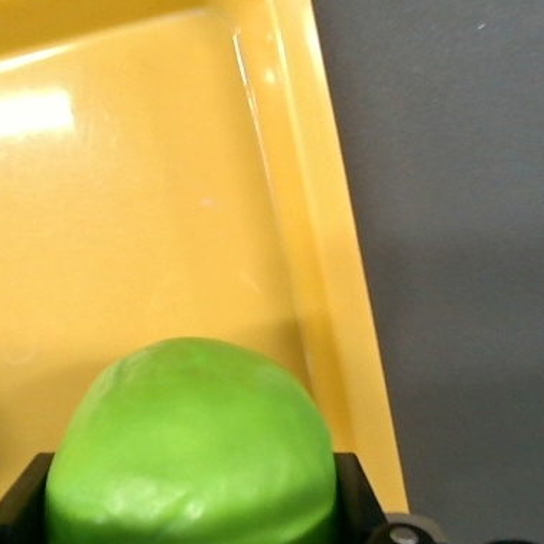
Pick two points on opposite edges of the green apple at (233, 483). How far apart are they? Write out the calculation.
Physical size ≈ 6.2 cm
Endpoints: (48, 483), (335, 483)
Size in the image = 335 - 48 = 287 px
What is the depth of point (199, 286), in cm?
21.9
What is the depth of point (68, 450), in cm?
12.1
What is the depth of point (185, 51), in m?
0.206
